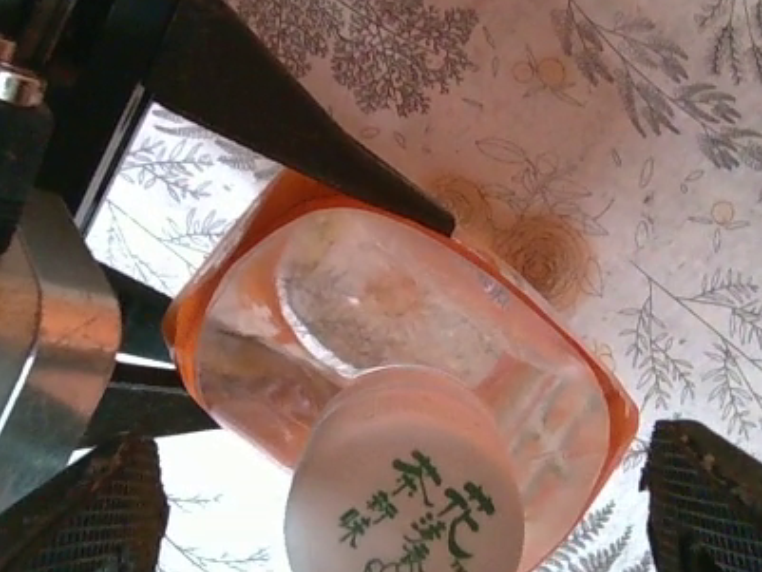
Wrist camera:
The Euclidean distance from the gripper fingertips to the whitish cap is 0.7 cm.
